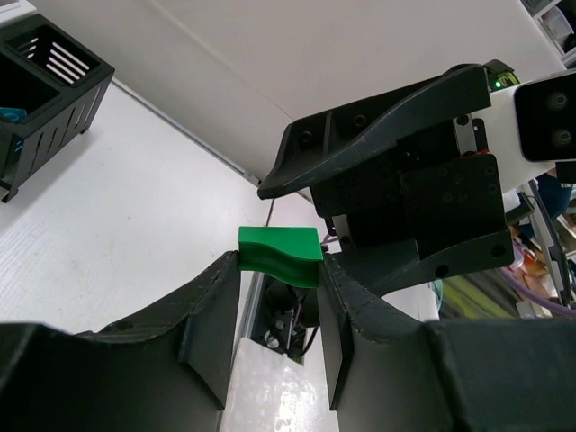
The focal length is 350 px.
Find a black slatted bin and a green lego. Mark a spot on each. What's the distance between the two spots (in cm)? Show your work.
Black slatted bin: pixel (45, 82), depth ≈ 40.6 cm
Green lego: pixel (280, 255), depth ≈ 13.6 cm
Offset in the image plane ≈ 33.2 cm
Depth offset = 40.6 - 13.6 = 27.0 cm
Straight-line distance = sqrt(offset in the image plane^2 + depth offset^2) = sqrt(33.2^2 + 27.0^2) = 42.8 cm
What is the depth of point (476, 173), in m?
0.180
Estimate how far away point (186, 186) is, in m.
0.645
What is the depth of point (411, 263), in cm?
17.4
